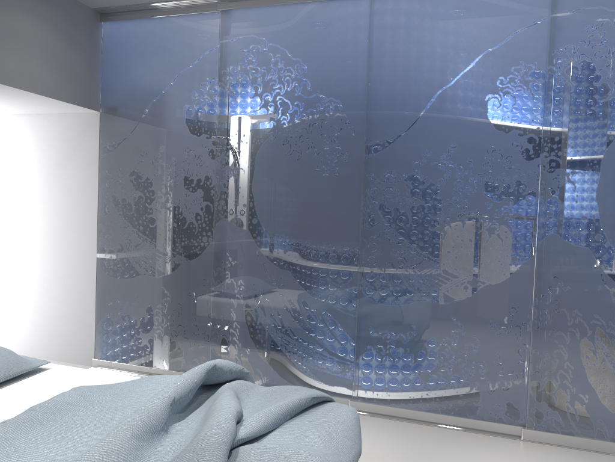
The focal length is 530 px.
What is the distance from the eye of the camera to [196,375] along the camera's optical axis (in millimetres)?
2267

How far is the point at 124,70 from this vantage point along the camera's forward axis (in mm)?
4029

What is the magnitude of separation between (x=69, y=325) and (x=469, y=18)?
370 cm

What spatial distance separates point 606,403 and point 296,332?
188 cm

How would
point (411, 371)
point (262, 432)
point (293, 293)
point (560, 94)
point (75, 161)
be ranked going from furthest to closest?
point (75, 161)
point (293, 293)
point (411, 371)
point (560, 94)
point (262, 432)

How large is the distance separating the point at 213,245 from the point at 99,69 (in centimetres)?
167

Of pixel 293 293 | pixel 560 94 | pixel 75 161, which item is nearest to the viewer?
pixel 560 94

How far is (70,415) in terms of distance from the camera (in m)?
2.09

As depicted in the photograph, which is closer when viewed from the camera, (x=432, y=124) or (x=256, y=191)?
(x=432, y=124)

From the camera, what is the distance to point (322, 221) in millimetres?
3539

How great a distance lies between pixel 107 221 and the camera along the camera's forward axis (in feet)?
13.5

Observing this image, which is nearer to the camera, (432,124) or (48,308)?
(432,124)

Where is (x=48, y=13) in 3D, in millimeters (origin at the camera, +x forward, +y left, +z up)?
(3596, 1746, 1466)

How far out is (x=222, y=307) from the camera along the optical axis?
3.79m

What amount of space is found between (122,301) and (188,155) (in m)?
1.24

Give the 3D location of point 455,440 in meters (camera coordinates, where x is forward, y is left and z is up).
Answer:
(3.10, -0.86, -1.22)

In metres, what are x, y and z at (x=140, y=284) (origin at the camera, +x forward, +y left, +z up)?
(4.03, 1.26, -0.40)

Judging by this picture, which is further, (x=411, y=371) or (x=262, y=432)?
(x=411, y=371)

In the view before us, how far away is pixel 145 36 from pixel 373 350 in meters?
2.80

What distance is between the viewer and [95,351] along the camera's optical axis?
418 cm

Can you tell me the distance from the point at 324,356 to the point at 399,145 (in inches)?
57.6

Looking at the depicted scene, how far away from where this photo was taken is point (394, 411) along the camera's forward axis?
339 cm

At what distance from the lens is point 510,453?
2957mm
